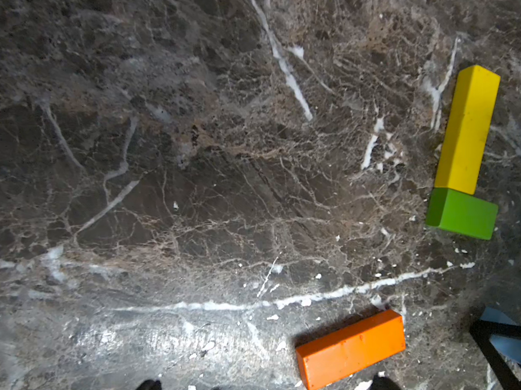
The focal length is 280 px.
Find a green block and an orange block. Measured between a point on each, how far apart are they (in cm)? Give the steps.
Green block: pixel (459, 213), depth: about 22.7 cm
Orange block: pixel (367, 341), depth: about 21.7 cm
Difference across the image: about 12.2 cm
Depth difference = 22.7 - 21.7 = 1.0 cm
Straight-line distance = sqrt(difference across the image^2 + depth difference^2) = sqrt(12.2^2 + 1.0^2) = 12.2 cm
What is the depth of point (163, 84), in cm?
16.7
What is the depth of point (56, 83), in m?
0.152
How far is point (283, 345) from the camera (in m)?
0.212
